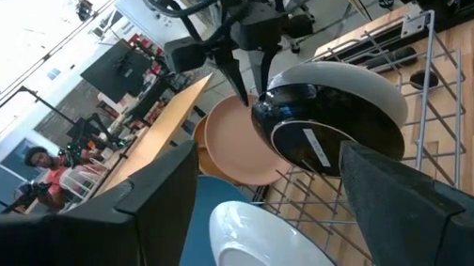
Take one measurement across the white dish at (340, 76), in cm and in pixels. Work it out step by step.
True span: about 16.1 cm
Edges: (287, 69), (406, 105)
Span in the image = sqrt((406 - 287)^2 + (105 - 69)^2) = 124 px
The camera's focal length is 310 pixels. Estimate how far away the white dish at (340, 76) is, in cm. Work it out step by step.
Depth = focal length * true span / span in the image = 310 * 16.1 / 124 = 40.2 cm
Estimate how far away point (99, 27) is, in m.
4.75
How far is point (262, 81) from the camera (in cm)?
41.4
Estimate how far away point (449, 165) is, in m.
0.42
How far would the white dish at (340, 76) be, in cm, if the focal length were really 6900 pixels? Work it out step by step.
Depth = focal length * true span / span in the image = 6900 * 16.1 / 124 = 895.9 cm
